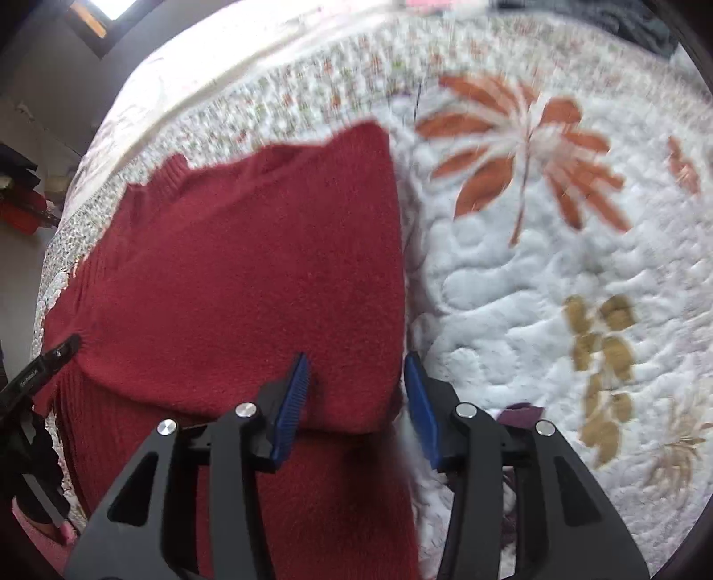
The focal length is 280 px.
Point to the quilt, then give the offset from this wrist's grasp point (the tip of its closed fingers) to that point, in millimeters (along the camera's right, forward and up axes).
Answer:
(557, 268), offset (97, -20, 49)

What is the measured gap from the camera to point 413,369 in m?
0.104

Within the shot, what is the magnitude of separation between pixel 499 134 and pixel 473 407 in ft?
0.477

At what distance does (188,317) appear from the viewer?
0.532 feet

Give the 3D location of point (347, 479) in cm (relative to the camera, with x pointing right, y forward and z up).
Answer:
(-0.5, 11.1, -9.0)

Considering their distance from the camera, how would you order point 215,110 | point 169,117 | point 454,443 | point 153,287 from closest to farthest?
point 454,443 → point 153,287 → point 215,110 → point 169,117

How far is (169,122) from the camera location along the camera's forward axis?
296mm

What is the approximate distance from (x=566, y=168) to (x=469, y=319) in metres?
0.112

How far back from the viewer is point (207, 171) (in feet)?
0.666

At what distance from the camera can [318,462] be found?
11.6 cm

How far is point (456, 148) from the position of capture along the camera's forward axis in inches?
5.46

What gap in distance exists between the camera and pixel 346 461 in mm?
114

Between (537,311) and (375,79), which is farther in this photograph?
(375,79)

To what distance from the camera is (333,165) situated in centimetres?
14.8

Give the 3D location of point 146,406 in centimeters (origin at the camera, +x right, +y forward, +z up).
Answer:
(-16.1, 15.0, -8.6)

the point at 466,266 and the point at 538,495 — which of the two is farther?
the point at 466,266

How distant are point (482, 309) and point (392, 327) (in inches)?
1.64

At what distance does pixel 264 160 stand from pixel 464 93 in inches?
6.09
